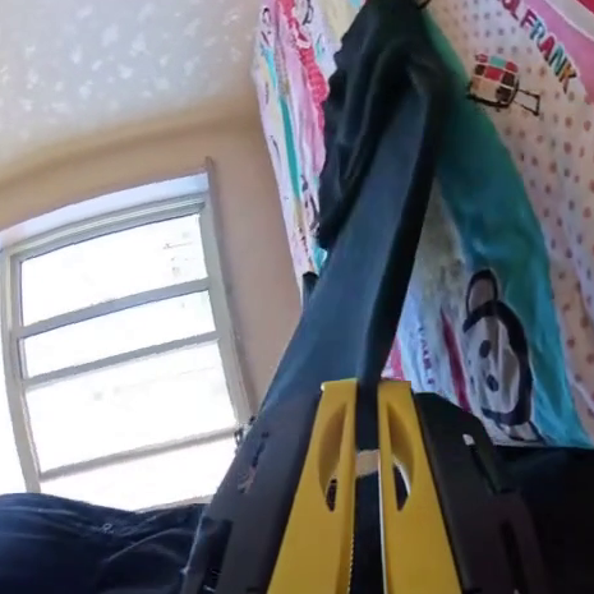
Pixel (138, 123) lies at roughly 1.8 m from the camera.
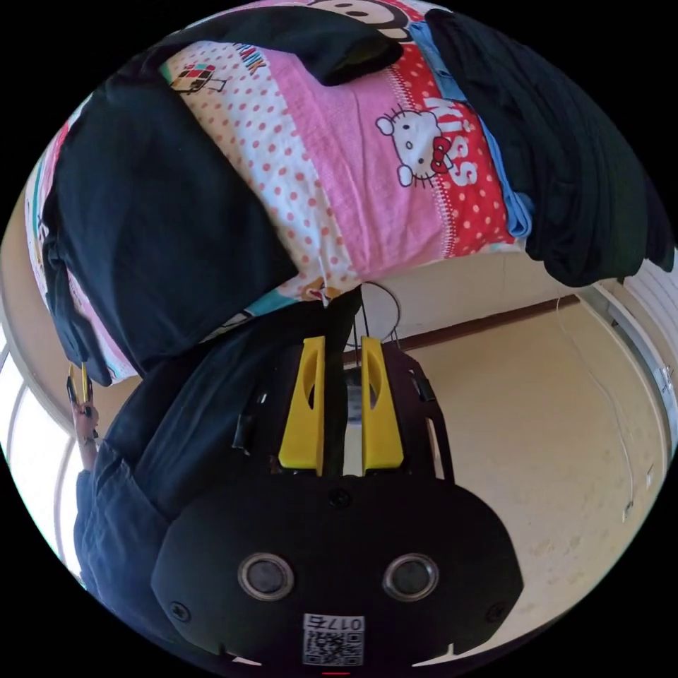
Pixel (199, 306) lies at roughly 0.2 m from the camera.
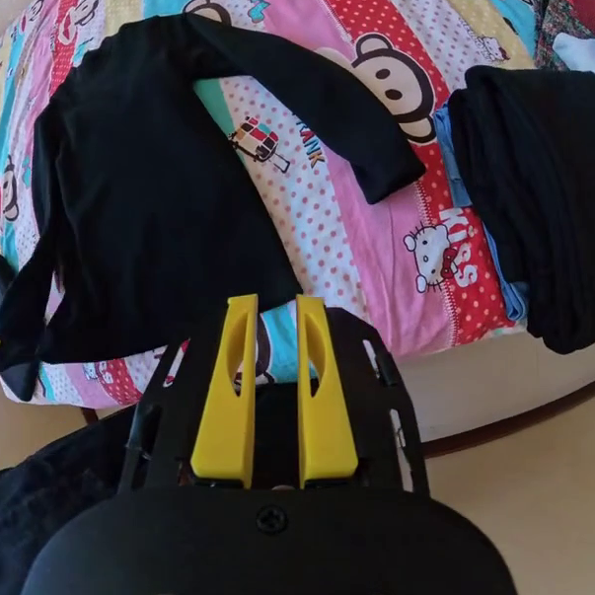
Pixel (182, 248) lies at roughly 0.4 m from the camera.
